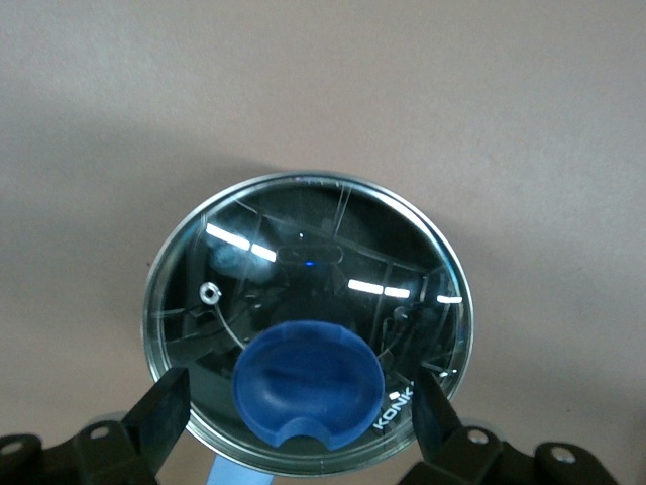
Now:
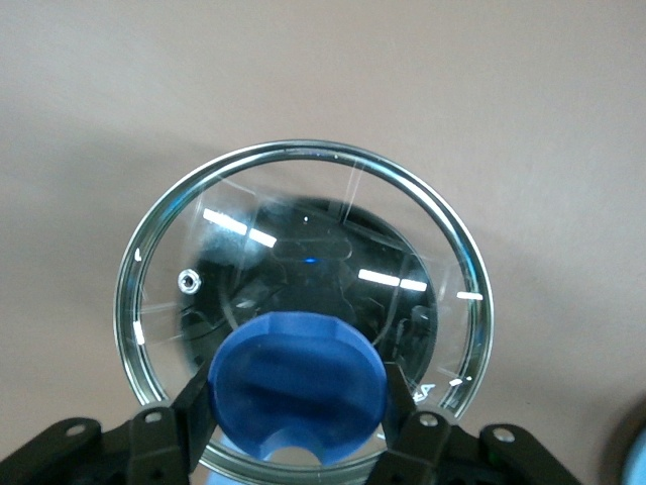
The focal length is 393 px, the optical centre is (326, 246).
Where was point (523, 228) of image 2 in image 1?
[567, 208]
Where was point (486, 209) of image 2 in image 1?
[523, 185]
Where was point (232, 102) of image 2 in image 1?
[214, 60]
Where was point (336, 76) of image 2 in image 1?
[340, 23]
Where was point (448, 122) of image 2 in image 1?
[478, 79]
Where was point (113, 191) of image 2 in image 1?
[77, 172]
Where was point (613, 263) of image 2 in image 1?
out of view
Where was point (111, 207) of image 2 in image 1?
[75, 191]
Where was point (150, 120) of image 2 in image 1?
[116, 85]
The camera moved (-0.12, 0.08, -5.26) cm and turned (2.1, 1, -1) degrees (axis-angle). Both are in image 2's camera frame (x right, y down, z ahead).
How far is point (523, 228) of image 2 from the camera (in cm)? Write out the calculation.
Match in image 1: (567, 208)
Lens distortion: small
With the camera's turn undone = (567, 208) rotated by (-2.1, -1, 1) degrees = (558, 227)
Disparity in x = 558 − 523 = 35 px
Pixels from centre = 558 − 326 = 232 px
Depth = (focal length × move right − pixels from centre × move ahead) / disparity = (393 × (-0.12) − 232 × (-5.26)) / 35 = (-47.16 − (-1220.32)) / 35 = 1173.16 / 35 = 33.5 cm
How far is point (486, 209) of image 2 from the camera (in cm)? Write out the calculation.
Match in image 1: (523, 185)
Lens distortion: small
With the camera's turn undone = (523, 185) rotated by (-2.1, -1, 1) degrees = (514, 203)
Disparity in x = 514 − 486 = 28 px
Pixels from centre = 514 − 326 = 188 px
Depth = (focal length × move right − pixels from centre × move ahead) / disparity = (393 × (-0.12) − 188 × (-5.26)) / 28 = (-47.16 − (-988.88)) / 28 = 941.72 / 28 = 33.6 cm
